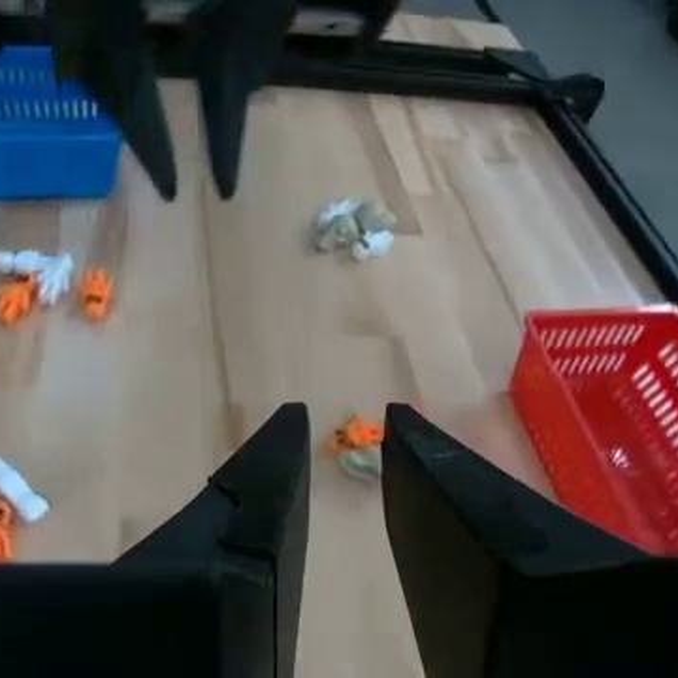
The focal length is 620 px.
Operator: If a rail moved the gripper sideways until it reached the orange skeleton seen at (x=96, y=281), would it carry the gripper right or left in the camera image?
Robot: left
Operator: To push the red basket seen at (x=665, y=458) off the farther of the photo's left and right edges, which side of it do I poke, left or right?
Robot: right
